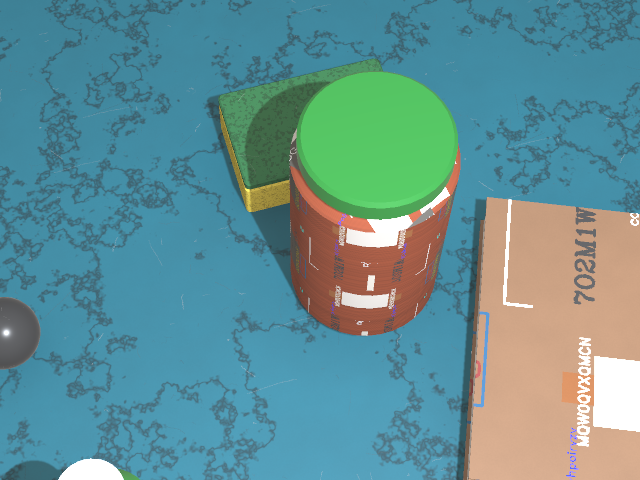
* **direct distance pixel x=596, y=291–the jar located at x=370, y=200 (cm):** 18.0
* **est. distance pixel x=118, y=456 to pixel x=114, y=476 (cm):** 14.7
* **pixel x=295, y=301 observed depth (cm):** 71.2
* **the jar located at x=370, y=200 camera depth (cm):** 57.1
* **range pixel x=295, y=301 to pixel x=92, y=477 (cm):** 21.6
